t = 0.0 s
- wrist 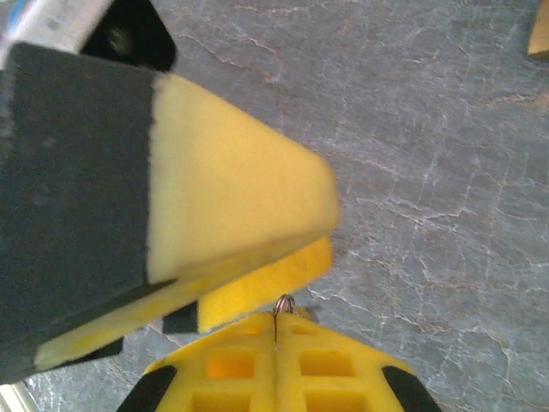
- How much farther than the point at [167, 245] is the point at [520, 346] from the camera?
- approx. 11.0 cm
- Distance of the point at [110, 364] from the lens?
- approx. 22.8 cm
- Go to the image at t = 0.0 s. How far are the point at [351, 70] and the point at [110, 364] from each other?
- approx. 25.3 cm
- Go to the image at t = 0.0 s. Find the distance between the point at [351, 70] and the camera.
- approx. 20.9 cm
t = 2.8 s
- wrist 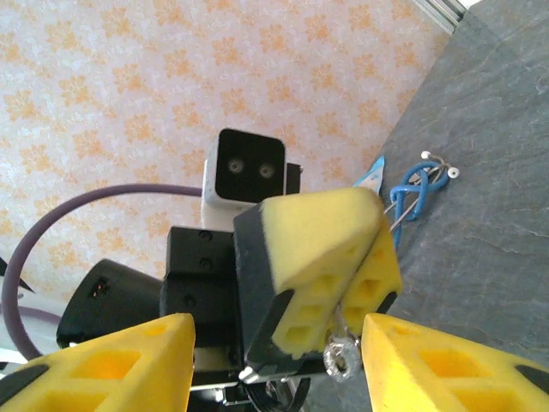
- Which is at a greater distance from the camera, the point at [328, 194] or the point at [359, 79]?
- the point at [359, 79]
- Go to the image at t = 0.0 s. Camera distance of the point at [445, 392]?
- approx. 16.4 cm
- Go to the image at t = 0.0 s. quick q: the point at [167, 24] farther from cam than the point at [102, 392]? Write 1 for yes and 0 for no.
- 1
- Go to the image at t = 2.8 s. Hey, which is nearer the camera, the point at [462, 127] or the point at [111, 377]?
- the point at [111, 377]
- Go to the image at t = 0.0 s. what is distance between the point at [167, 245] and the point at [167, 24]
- approx. 27.5 cm
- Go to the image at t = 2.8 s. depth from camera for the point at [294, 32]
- approx. 65.2 cm
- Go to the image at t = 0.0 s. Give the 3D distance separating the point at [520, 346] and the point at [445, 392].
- approx. 4.2 cm
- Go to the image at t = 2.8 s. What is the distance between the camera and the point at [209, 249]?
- approx. 15.8 cm
